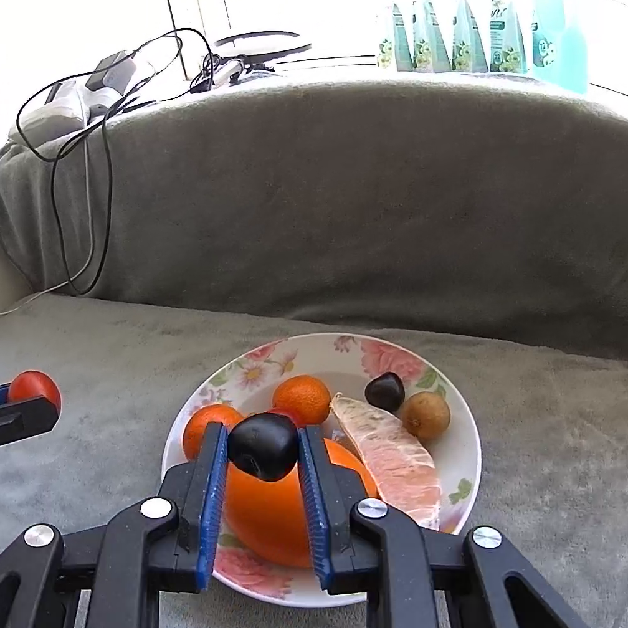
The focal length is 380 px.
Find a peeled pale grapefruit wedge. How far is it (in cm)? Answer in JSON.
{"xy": [393, 456], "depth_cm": 18.2}
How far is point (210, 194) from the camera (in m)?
0.308
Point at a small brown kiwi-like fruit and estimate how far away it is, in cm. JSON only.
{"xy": [425, 417], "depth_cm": 18.7}
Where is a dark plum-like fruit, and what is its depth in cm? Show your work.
Pixel: (384, 392)
Endpoints: (377, 408), (394, 373)
Span in the image = sqrt((394 - 377)**2 + (408 - 373)**2) = 39 px
Actual span ~ 2.3 cm
Distance = focal length * actual span / span in the image = 380 * 2.3 / 39 = 22.4 cm
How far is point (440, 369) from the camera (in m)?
0.260
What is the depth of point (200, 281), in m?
0.382
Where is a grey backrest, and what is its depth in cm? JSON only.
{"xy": [380, 207], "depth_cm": 26.3}
